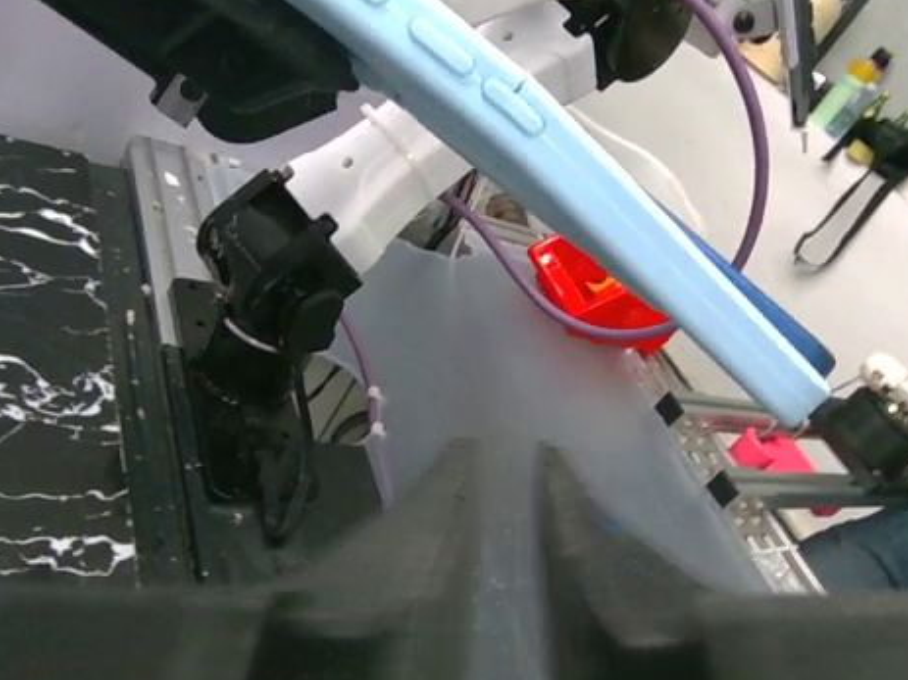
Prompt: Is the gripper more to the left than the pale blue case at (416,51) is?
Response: No.

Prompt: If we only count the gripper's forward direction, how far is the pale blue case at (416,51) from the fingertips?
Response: 3.3 centimeters.

